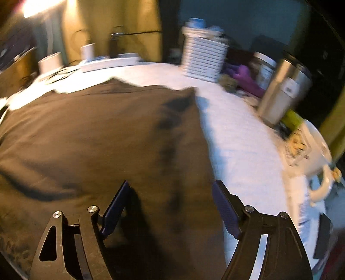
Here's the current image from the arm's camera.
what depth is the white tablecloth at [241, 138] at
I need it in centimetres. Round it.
20 cm
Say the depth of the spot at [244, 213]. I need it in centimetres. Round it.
7 cm
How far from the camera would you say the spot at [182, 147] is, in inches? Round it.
6 in
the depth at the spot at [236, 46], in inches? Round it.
12 in
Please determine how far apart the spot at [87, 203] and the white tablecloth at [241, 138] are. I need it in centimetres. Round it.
23 cm
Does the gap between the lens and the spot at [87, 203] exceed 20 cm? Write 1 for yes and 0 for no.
0
